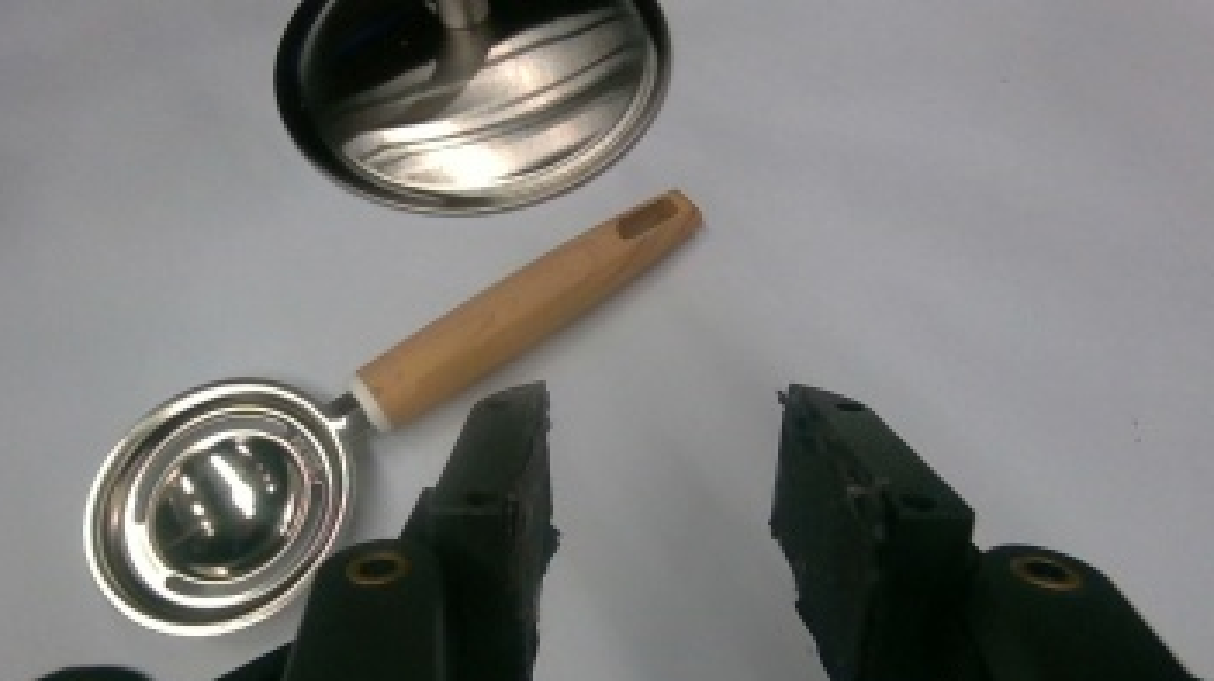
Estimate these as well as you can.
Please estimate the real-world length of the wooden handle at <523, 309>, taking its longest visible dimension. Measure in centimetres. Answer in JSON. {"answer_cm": 11.9}
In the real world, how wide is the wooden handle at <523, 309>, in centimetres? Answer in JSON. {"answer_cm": 2.0}
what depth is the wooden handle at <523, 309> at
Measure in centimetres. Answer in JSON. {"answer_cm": 22.3}
